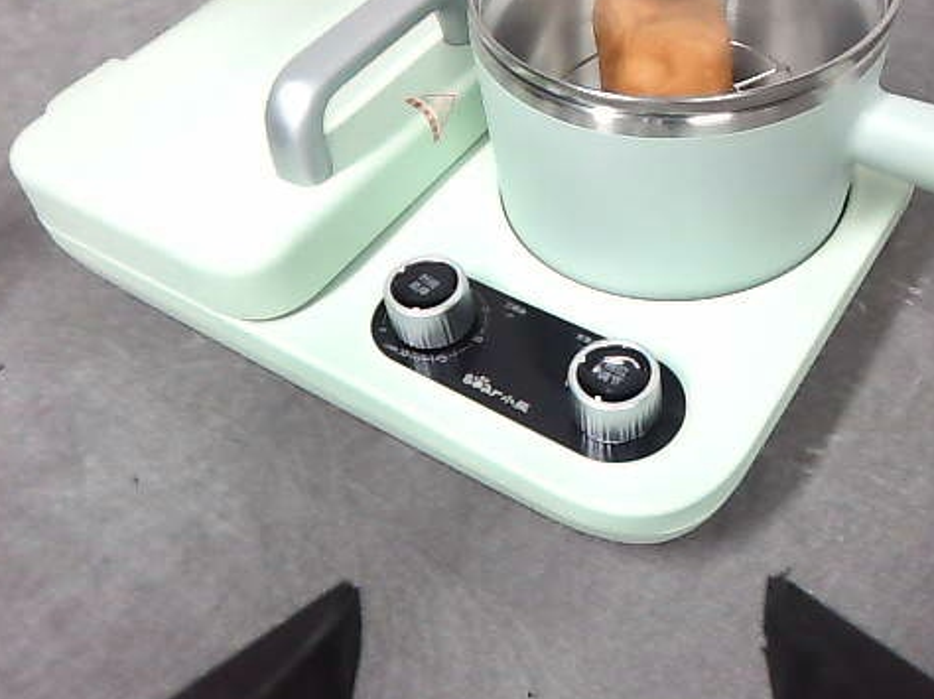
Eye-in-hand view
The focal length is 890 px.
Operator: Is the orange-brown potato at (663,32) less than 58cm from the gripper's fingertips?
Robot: yes
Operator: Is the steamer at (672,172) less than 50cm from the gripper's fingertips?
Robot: yes
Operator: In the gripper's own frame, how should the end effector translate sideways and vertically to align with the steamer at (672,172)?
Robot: 3.8cm to the right, then 3.4cm up
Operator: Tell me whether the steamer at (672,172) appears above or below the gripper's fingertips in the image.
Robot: above
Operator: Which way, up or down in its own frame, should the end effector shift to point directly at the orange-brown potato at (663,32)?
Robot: up
